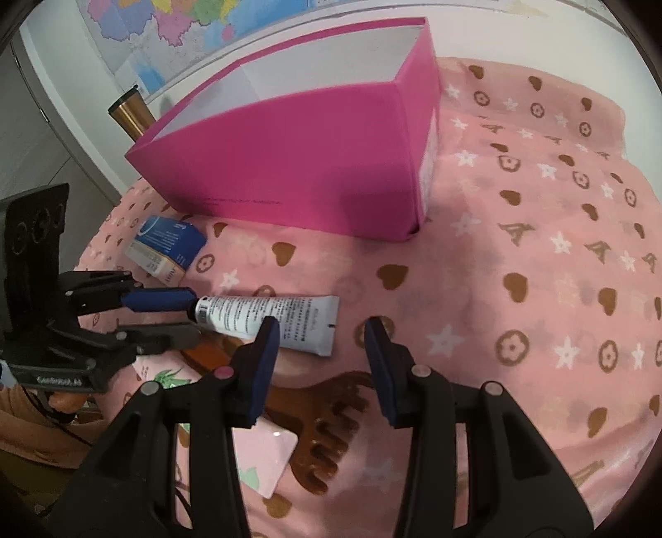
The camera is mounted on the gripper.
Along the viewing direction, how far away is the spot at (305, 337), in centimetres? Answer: 13.5 centimetres
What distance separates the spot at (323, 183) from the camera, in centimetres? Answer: 13.8 centimetres
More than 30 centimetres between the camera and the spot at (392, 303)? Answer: no
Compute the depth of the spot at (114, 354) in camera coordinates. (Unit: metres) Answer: 0.094 metres
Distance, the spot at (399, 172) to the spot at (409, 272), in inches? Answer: 2.4 inches
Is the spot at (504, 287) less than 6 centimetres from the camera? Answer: no
